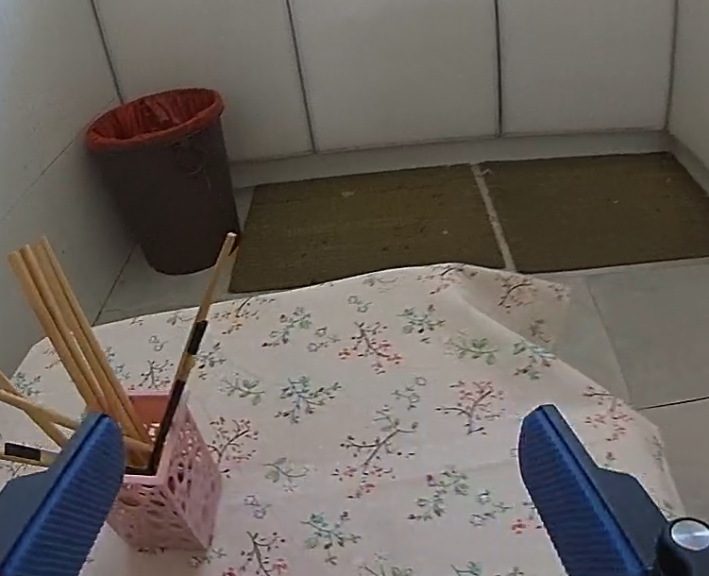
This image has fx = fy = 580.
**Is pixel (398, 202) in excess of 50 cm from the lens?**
yes

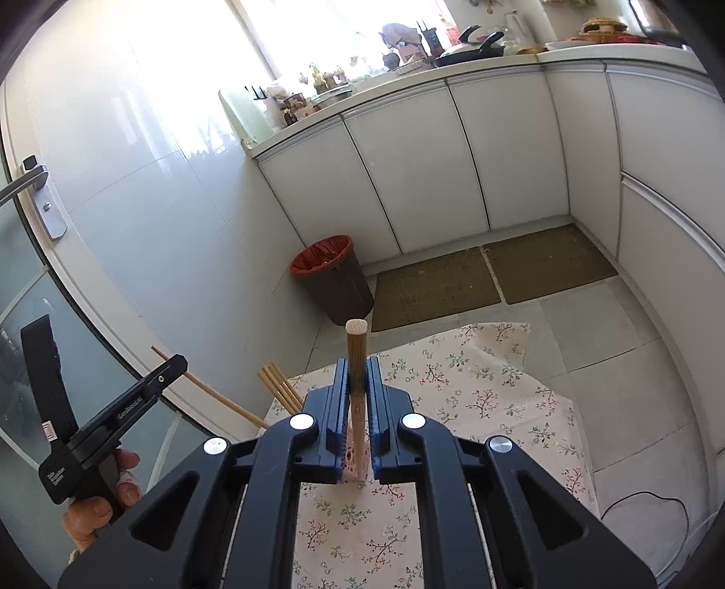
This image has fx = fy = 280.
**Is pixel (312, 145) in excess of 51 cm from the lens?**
yes

